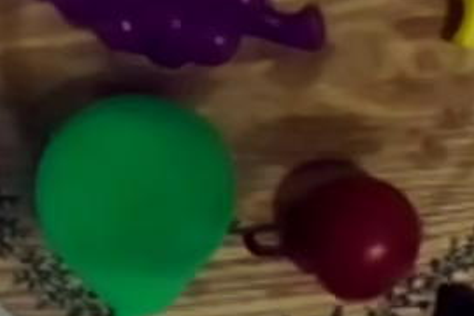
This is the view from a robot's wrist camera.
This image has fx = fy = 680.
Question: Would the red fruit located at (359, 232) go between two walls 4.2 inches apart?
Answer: yes

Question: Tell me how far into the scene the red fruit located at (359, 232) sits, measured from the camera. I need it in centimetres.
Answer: The camera is 26 centimetres from the red fruit located at (359, 232).

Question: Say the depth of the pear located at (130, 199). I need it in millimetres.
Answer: Estimated at 228 millimetres.

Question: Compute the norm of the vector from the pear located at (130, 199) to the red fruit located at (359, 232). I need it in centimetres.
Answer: About 9 centimetres.

